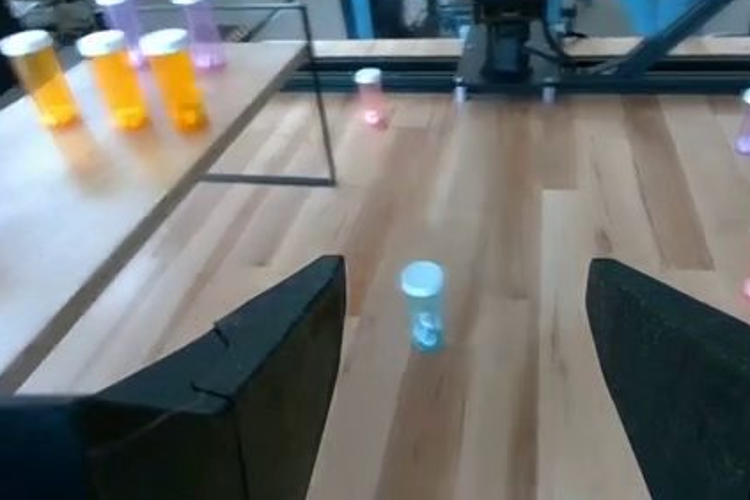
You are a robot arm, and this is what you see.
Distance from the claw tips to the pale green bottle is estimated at 267 mm.
